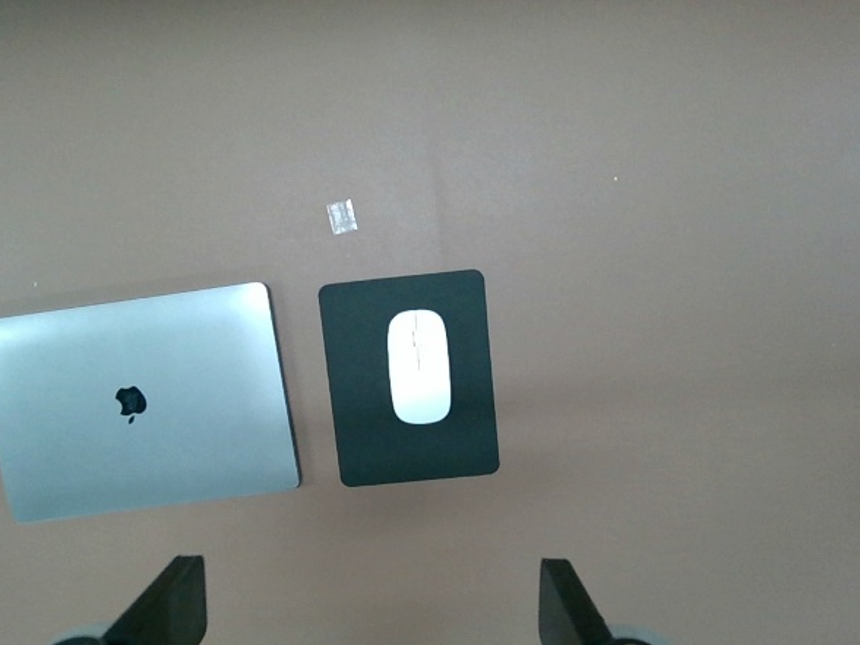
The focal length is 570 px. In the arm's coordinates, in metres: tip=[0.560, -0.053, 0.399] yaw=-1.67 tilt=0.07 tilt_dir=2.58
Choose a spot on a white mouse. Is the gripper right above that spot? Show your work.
White mouse: at (420, 361)
Spot straight below the gripper: (412, 358)
Error right in the image ≈ 0.007 m
Error up in the image ≈ -0.003 m
Image right, in the arm's axes = (cos(yaw), sin(yaw)) = (cos(-1.67), sin(-1.67)) = (-0.099, -0.995)
Image up, in the arm's axes = (-sin(yaw), cos(yaw)) = (0.995, -0.099)
Move = error right × image right + error up × image up = 0.007 × (-0.099, -0.995) + (-0.003) × (0.995, -0.099) = (-0.004, -0.007) m
Goal = tip + move = (0.560, -0.053) + (-0.004, -0.007) = (0.556, -0.060) m
Length of the move = √((-0.004)² + (-0.007)²) = 0.008 m
Lined up (within 0.02 m)? 0.008 < 0.02, so yes
